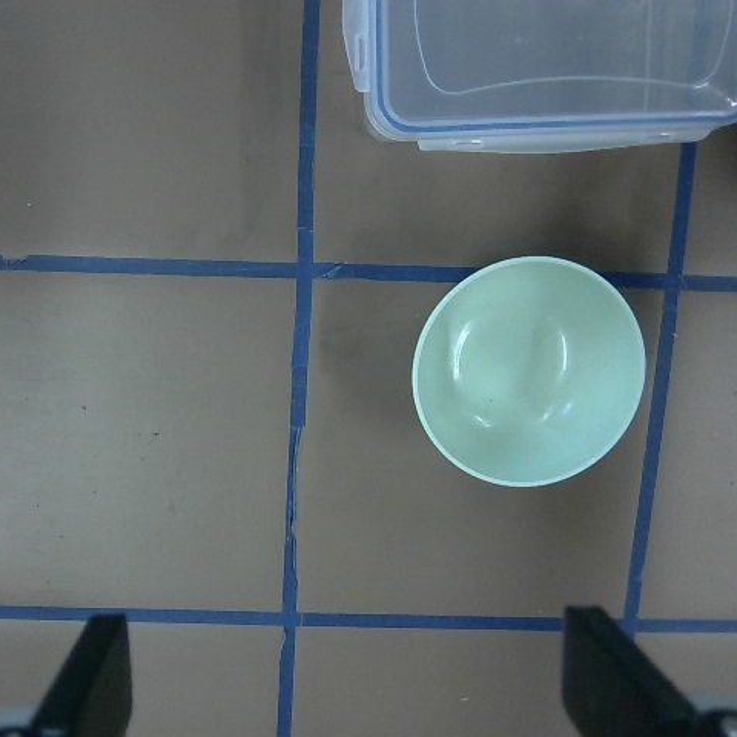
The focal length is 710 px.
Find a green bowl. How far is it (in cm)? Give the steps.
Location: (528, 364)
Endpoints: (528, 257), (528, 485)
Size in pixels = 485 − 257 = 228 px
Physical size ≈ 13.4 cm
Distance from the camera = focal length × physical size ÷ size in pixels = 710 × 13.4 ÷ 228 = 41.7 cm
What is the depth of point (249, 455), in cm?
47.4
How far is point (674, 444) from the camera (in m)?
0.477
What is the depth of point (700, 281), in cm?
45.9
